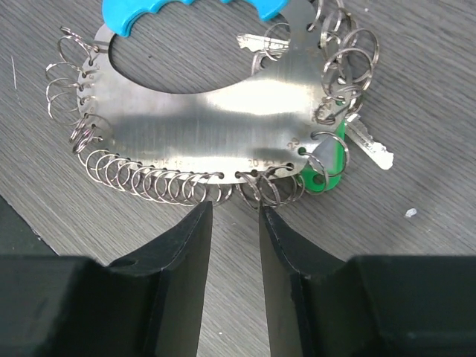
[request] If the small silver key at (355,130) drifted to the left in the image and the blue segment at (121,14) didn't move, would the two get closer horizontally?
[reply] yes
[request] Which side of the blue segment is its near side to the gripper, right or left, as the camera sees it?
[reply] right
[request] Would a line sliding down from the top of the photo reach the small silver key at (355,130) before the blue segment?
[reply] no
[request] If the arm reached for the image centre instead of the small silver key at (355,130), which way would it be off from the small silver key at (355,130), right or left?
[reply] left
[request] In OpenGL-style texture coordinates with v = 0 at the bottom of the image, which has the greater v, the blue segment or the small silver key at (355,130)?
[reply] the blue segment
